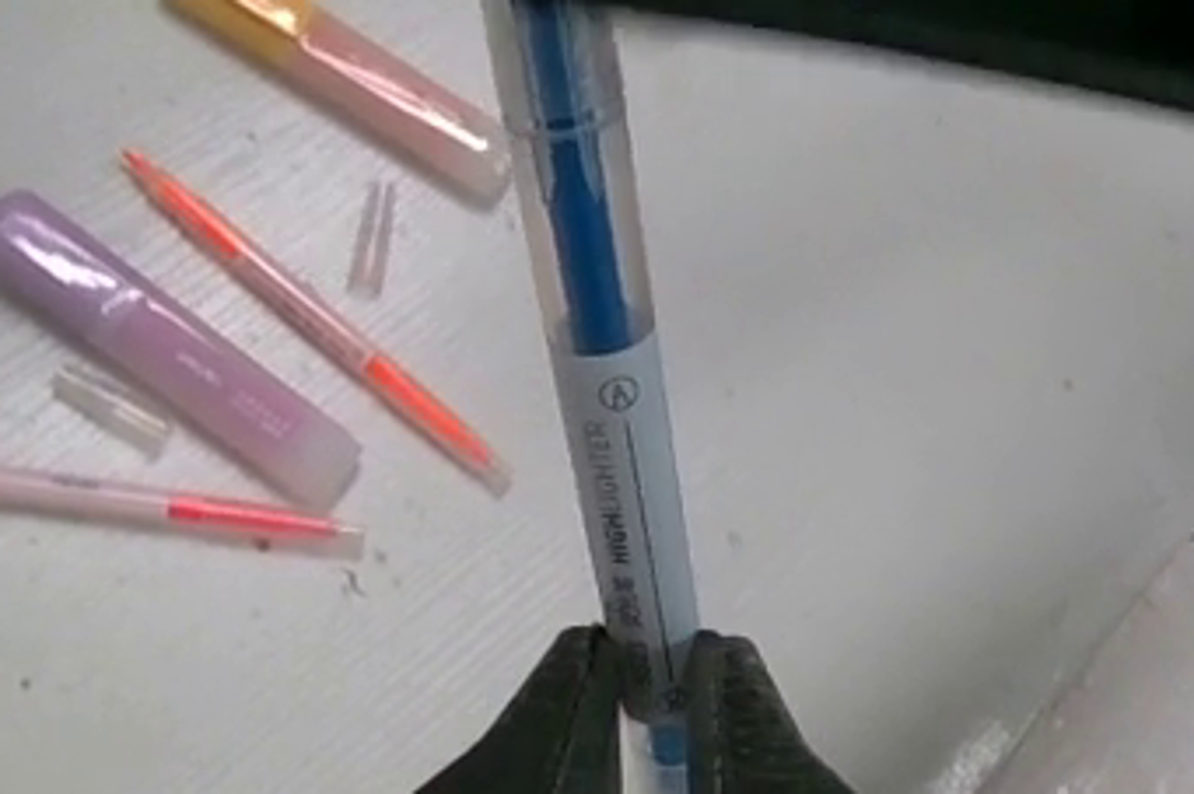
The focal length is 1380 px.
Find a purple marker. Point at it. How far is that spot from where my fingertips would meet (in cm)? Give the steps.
Where the fingertips would meet: at (666, 658), depth ≈ 14.9 cm
Purple marker: at (36, 253), depth ≈ 37.0 cm
Ahead = object depth - fingertip depth = 37.0 - 14.9 = 22.1 cm
Right of the fingertips ≈ -18.0 cm
Down from the fingertips ≈ -8.6 cm
Distance = √(ahead² + right² + down²) = √(22.1² + (-18.0)² + (-8.6)²) = 29.8 cm
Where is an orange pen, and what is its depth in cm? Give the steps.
Pixel: (264, 278)
Edges: (125, 156), (508, 483)
Size in the image = √((508 - 125)² + (483 - 156)²) = 504 px
True size ≈ 14.6 cm
Distance from the camera = focal length · true size / size in the image = 1380 · 14.6 / 504 = 40.0 cm
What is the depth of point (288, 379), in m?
0.40
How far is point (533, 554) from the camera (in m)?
0.41
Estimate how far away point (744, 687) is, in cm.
12.4
